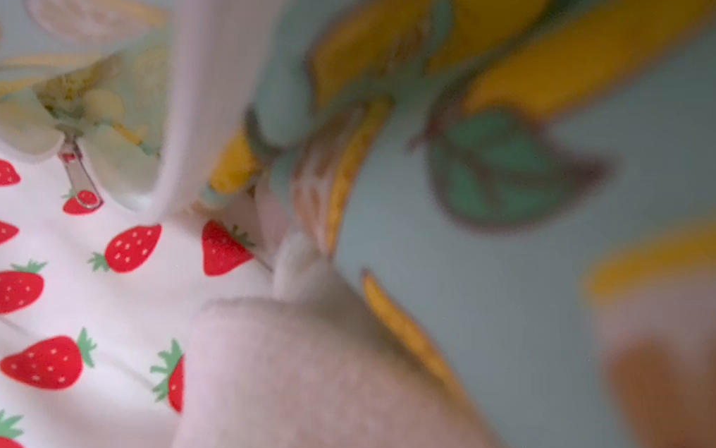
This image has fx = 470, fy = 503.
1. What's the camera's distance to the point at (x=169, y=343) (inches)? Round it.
About 4 inches from the camera.
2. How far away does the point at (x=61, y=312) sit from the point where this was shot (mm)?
The depth is 112 millimetres.
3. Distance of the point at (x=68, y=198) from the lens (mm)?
It's about 139 millimetres away.
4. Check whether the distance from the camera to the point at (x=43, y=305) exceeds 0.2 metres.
no
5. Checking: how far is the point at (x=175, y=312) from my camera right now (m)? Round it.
0.11 metres or so.
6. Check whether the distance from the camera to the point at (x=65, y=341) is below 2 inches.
no
